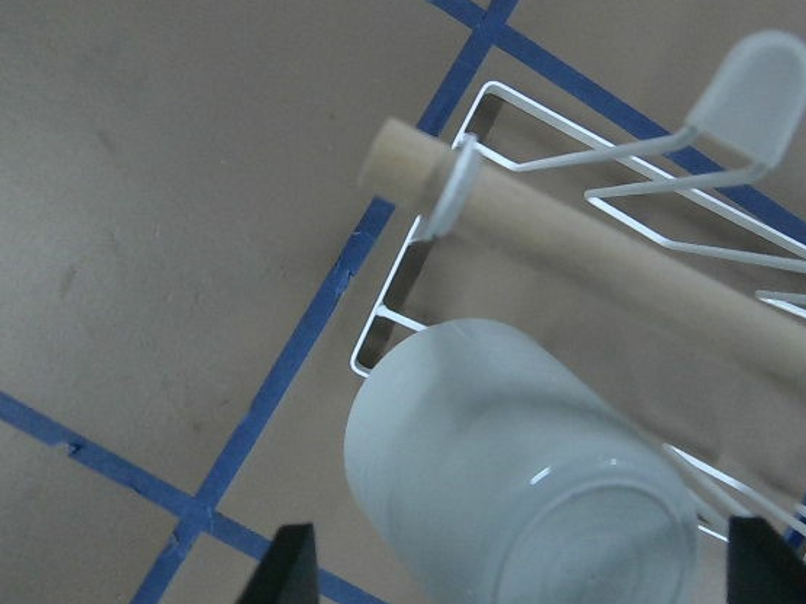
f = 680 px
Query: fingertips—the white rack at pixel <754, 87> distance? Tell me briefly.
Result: approx 11.1 cm
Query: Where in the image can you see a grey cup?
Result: <523, 495>
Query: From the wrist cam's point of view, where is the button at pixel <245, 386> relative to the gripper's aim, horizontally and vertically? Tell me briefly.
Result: No button in view, so I can't say.
